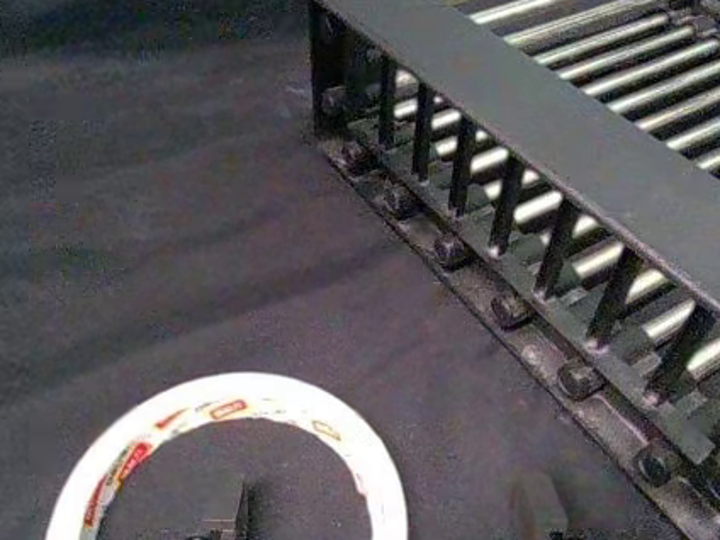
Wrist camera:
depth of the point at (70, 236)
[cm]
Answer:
approximately 26.0 centimeters
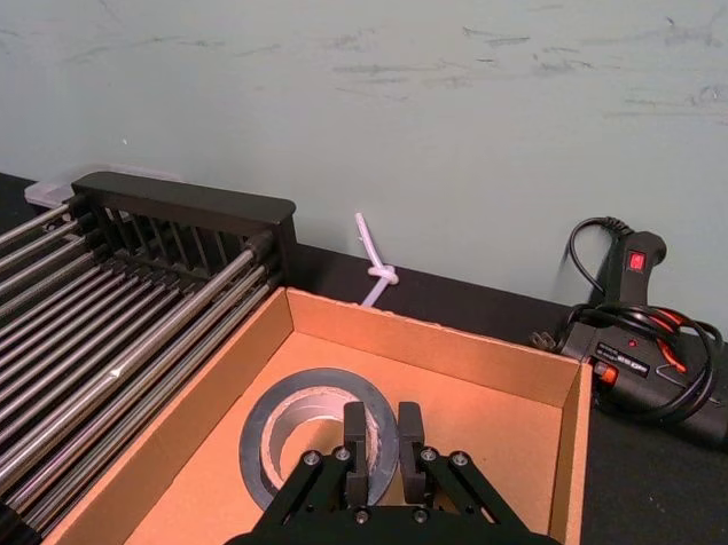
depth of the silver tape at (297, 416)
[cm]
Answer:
approximately 18.5 centimeters
